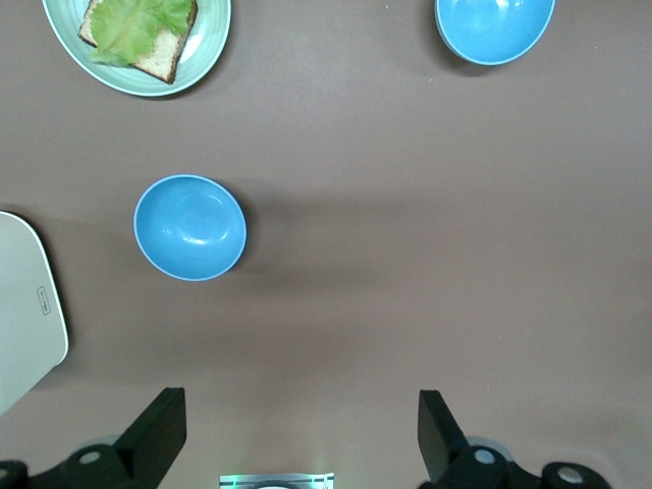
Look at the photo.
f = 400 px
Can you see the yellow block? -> no
